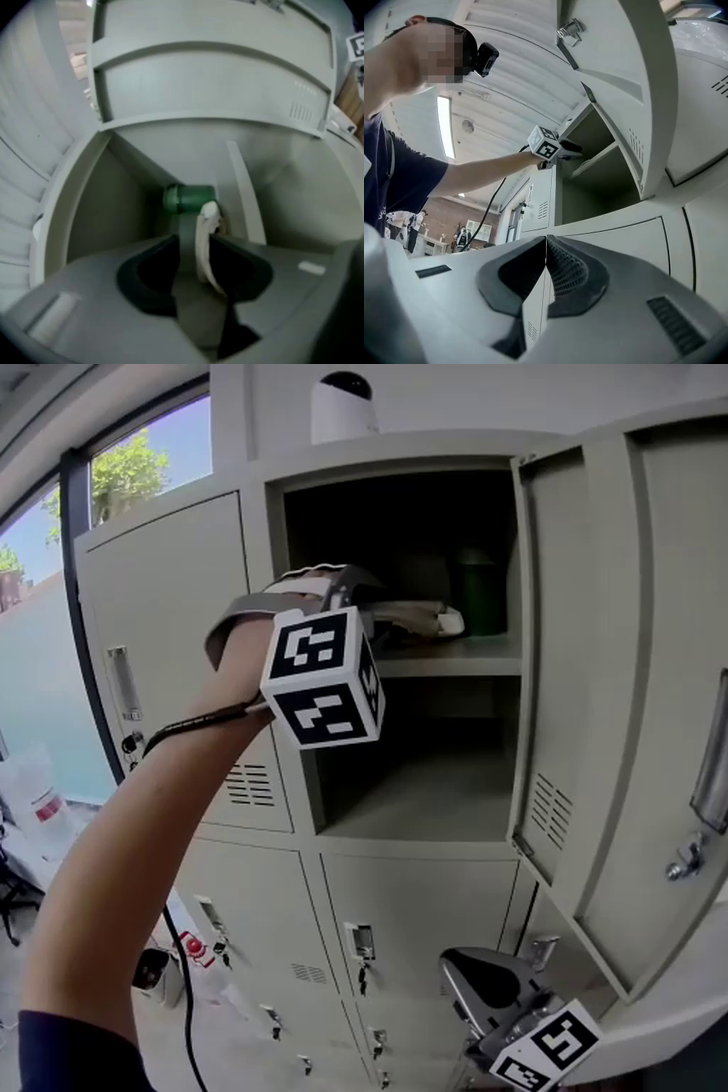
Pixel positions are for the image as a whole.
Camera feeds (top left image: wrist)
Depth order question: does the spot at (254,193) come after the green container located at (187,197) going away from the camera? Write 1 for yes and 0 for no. 0
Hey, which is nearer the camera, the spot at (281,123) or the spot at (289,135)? the spot at (281,123)
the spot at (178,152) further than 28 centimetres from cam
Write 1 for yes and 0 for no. 0
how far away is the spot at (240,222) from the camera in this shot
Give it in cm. 11.9 centimetres
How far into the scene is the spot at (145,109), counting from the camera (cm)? 14.3 centimetres
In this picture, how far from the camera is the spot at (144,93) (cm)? 12.8 centimetres
